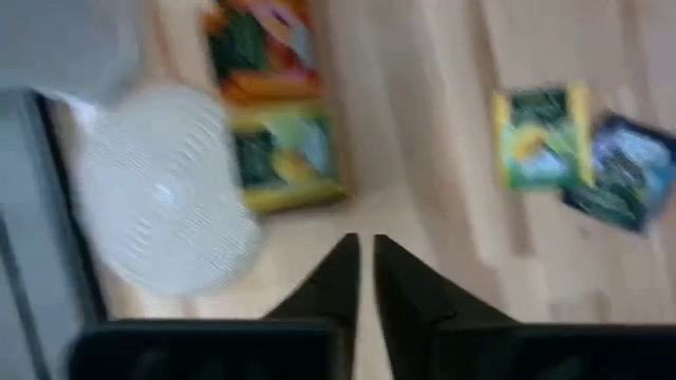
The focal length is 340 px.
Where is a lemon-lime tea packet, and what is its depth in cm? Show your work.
Pixel: (541, 115)
Edges: (540, 89), (546, 187)
Span in pixels = sqrt((546 - 540)^2 + (187 - 89)^2) = 98 px
Actual span: about 7.6 cm
Distance = focal length * actual span / span in pixels = 340 * 7.6 / 98 = 26.4 cm
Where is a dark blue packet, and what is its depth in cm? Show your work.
Pixel: (632, 149)
Edges: (603, 221), (646, 128)
Span in pixels = sqrt((646 - 603)^2 + (221 - 128)^2) = 102 px
Actual span: about 7.5 cm
Distance = focal length * actual span / span in pixels = 340 * 7.5 / 102 = 25.0 cm
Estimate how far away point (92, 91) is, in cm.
29.7
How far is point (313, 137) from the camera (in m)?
0.248
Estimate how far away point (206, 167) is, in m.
0.310
